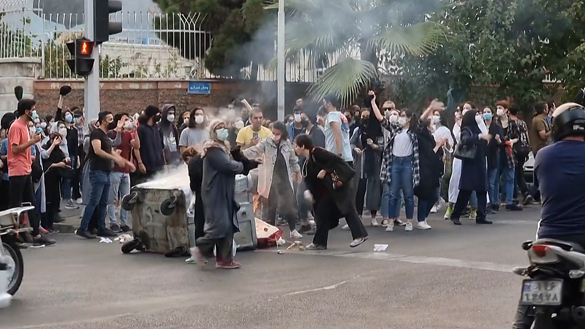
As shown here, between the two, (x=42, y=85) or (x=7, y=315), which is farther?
(x=42, y=85)

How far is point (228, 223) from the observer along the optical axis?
32.6 feet

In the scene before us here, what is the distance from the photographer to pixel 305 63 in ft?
74.8

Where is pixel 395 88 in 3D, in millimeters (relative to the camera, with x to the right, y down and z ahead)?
(2330, -1730, 21529)

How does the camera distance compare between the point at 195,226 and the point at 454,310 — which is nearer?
the point at 454,310

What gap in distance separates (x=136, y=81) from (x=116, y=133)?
7982 millimetres

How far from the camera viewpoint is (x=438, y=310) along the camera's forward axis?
7.62 metres

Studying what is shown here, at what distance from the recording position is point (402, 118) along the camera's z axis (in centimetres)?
1281

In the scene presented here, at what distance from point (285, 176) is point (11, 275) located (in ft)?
16.9

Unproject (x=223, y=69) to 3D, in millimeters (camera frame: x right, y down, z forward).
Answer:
(-1673, -2283, 22865)

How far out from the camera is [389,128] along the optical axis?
43.3 ft

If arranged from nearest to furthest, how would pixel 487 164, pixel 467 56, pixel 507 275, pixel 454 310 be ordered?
pixel 454 310 → pixel 507 275 → pixel 487 164 → pixel 467 56

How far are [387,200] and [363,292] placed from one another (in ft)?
16.2

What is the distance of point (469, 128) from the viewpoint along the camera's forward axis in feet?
43.8

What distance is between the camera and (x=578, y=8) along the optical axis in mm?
19659

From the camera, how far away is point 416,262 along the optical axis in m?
10.1

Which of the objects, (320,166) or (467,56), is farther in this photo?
(467,56)

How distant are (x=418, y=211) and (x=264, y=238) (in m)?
2.50

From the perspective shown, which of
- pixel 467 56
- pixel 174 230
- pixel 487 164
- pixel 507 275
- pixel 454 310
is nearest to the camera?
pixel 454 310

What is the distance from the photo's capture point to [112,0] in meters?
14.2

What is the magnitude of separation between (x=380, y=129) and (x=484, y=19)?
23.7ft

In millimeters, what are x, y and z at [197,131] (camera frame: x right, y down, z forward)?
(-1421, -495, 14234)

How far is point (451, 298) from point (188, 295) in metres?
2.34
